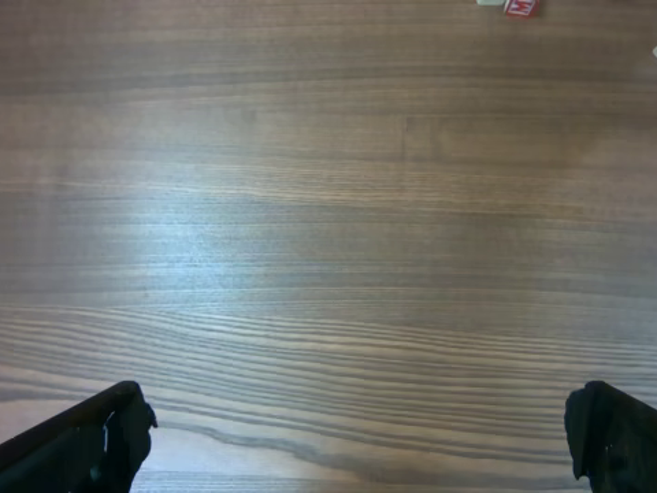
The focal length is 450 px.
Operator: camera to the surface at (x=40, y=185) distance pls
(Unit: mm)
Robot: In this image, the depth of the surface at (x=40, y=185) is roughly 511 millimetres.
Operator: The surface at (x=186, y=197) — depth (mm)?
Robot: In camera coordinates, the surface at (x=186, y=197) has a depth of 490 millimetres.
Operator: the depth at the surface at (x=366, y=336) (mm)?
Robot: The surface at (x=366, y=336) appears at a camera distance of 446 millimetres.
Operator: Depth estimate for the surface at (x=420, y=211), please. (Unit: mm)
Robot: The distance from the camera to the surface at (x=420, y=211) comes out to 460 millimetres.
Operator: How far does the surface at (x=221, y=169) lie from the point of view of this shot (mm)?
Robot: From the lens, the surface at (x=221, y=169) is about 491 millimetres away.
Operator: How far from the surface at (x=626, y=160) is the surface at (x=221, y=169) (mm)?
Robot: The actual distance between the surface at (x=221, y=169) and the surface at (x=626, y=160) is close to 434 millimetres.
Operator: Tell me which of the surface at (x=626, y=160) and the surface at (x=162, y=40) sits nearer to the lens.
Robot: Between the surface at (x=626, y=160) and the surface at (x=162, y=40), the one more in the foreground is the surface at (x=626, y=160).
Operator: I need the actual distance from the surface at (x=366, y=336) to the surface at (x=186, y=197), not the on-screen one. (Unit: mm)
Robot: The actual distance between the surface at (x=366, y=336) and the surface at (x=186, y=197) is close to 241 millimetres.
